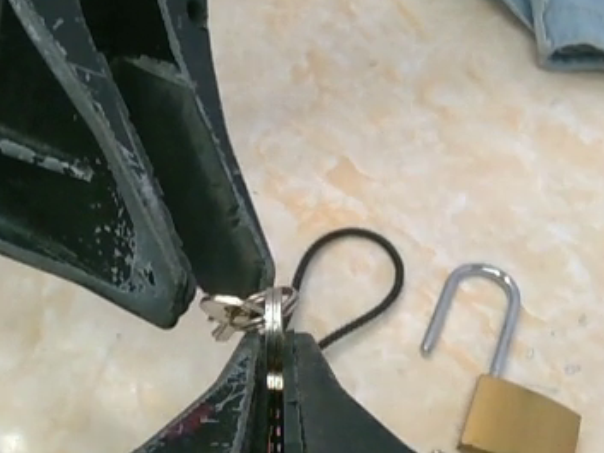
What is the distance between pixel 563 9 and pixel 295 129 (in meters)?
0.256

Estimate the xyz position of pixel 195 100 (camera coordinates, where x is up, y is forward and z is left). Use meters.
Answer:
(0.030, 0.162, 0.025)

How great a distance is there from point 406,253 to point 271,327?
29.4cm

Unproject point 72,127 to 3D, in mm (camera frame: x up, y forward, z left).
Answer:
(21, 145, 49)

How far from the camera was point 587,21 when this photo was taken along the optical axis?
1.815 feet

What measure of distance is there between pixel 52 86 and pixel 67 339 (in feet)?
0.795

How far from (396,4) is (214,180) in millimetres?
504

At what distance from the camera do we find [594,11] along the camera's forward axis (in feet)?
1.849

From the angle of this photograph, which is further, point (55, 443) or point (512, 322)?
point (512, 322)

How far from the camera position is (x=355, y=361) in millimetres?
371

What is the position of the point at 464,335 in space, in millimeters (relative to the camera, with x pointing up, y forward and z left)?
(-64, 390, -95)

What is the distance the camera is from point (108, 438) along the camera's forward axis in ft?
1.072

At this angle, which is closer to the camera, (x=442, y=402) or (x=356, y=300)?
(x=442, y=402)

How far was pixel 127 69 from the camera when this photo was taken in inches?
6.85

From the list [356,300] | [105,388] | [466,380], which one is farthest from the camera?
[356,300]

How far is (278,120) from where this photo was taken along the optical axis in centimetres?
49.3

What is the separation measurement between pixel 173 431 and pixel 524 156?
1.492 feet

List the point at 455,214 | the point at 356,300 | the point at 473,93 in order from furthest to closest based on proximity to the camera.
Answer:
1. the point at 473,93
2. the point at 455,214
3. the point at 356,300

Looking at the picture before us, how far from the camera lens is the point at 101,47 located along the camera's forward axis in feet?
0.586

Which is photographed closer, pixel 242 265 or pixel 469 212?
pixel 242 265

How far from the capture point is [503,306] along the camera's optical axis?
1.335 feet

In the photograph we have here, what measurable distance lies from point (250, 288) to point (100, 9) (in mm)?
85

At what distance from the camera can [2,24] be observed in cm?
15.7
